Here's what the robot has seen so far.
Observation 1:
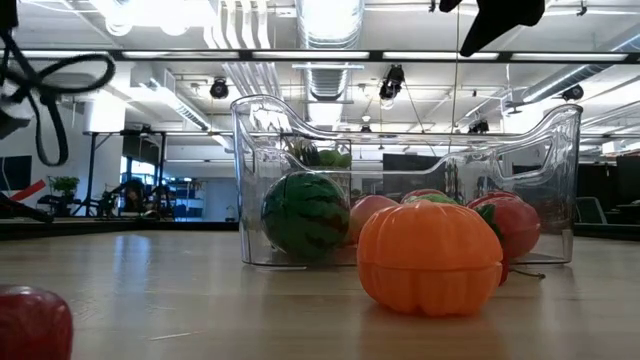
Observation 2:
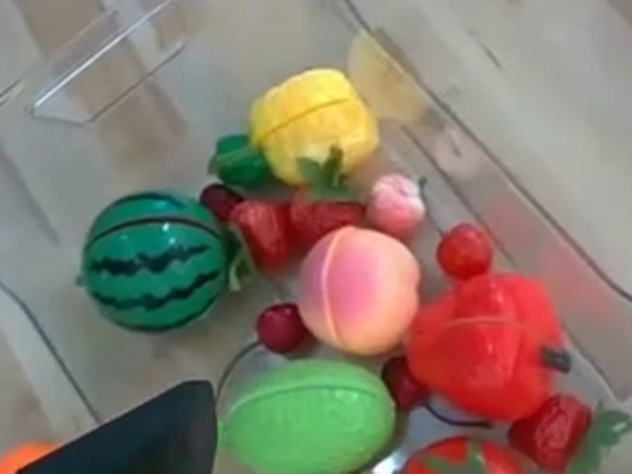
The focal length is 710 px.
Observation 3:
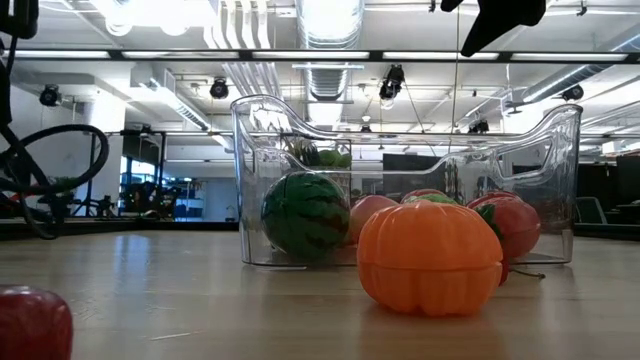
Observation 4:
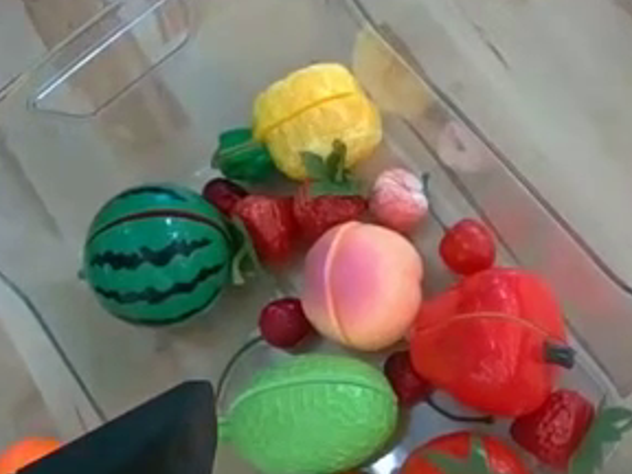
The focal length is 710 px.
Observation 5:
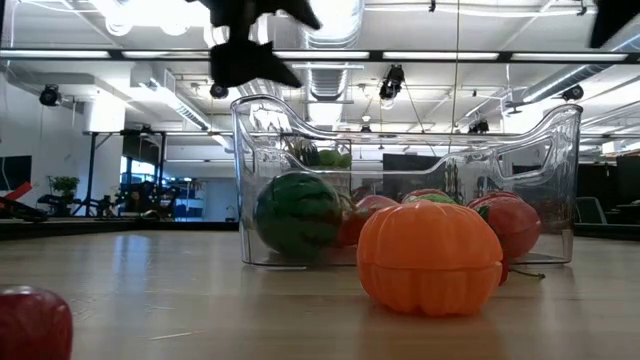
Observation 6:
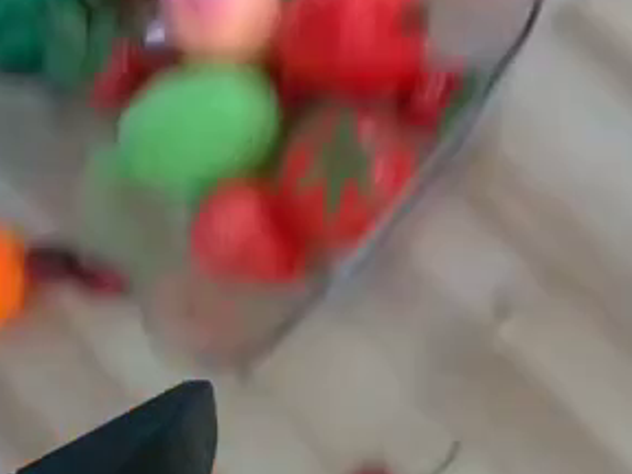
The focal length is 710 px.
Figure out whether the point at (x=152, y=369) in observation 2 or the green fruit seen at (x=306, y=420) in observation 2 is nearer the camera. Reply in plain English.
The closer one is the green fruit seen at (x=306, y=420) in observation 2.

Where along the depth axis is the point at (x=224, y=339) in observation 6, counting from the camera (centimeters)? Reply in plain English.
The camera is 33.3 centimeters from the point at (x=224, y=339) in observation 6.

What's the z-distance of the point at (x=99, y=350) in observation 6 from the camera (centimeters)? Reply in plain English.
Approximately 34.9 centimeters.

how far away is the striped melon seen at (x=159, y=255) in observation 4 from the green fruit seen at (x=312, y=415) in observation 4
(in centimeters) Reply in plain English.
I'd say 9.2 centimeters.

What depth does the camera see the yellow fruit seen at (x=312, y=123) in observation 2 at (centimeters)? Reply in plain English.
Maybe 31.6 centimeters.

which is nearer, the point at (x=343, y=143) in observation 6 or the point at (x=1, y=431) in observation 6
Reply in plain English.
The point at (x=343, y=143) in observation 6 is in front.

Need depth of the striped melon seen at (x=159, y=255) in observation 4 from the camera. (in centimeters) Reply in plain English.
30.5 centimeters, roughly.

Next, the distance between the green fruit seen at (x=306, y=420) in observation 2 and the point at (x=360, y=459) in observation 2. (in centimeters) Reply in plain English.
About 2.7 centimeters.

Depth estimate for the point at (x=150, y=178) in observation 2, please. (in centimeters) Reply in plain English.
The camera is 38.0 centimeters from the point at (x=150, y=178) in observation 2.

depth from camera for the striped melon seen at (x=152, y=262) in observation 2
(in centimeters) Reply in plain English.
Somewhere near 30.5 centimeters.

